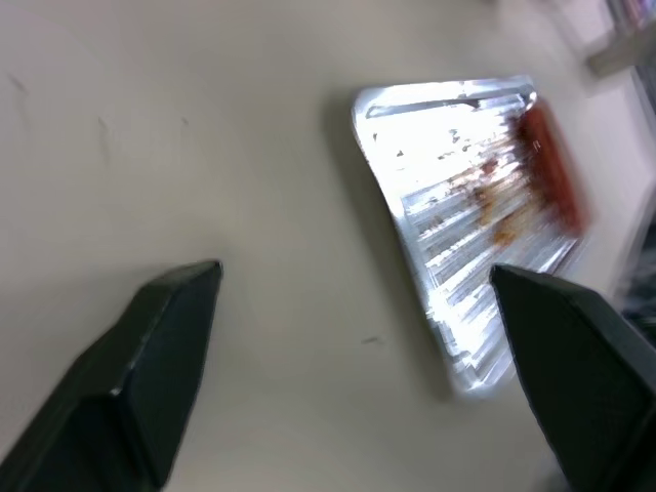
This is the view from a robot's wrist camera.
Estimate how far from the lens the spot at (565, 231) is. Measure in mm. Tell me briefly.
Depth: 254 mm.

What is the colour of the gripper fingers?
Black or very dark grey

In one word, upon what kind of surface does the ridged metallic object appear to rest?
Table

Find the distance between the spot at (405, 296) and the camera. Measure in mm. Tell me briefly.
The depth is 148 mm.

How far is the tray at (461, 226) from me, looking through this camera, in mm? Tell me briefly.
The camera is 184 mm from the tray at (461, 226).

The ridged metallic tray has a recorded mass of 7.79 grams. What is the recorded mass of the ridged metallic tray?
7.79 grams

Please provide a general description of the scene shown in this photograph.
A shiny, ridged metallic tray rests on a pale, smooth surface, with a reddish elongated item and some brownish residue along one side of it. Two dark gripper fingers extend into the view from the lower left and lower right. Other objects are partly visible and blurred along the right edge.

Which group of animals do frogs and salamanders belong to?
Amphibians

